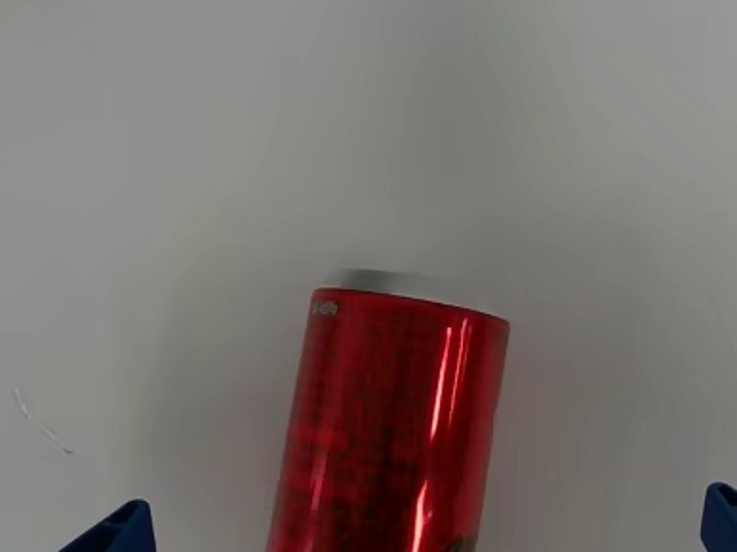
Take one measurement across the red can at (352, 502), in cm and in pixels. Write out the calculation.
Real span ≈ 5.0 cm
Edges: (277, 490), (480, 523)
Apparent span = √((480 − 277)² + (523 − 490)²) = 206 px
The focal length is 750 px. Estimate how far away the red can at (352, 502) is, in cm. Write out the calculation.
Depth = focal length × real span / apparent span = 750 × 5.0 / 206 = 18.2 cm
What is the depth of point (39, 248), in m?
0.228
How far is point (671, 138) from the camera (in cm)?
22.4
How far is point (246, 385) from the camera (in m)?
0.222
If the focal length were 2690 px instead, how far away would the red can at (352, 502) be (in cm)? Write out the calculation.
Depth = focal length × real span / apparent span = 2690 × 5.0 / 206 = 65.3 cm
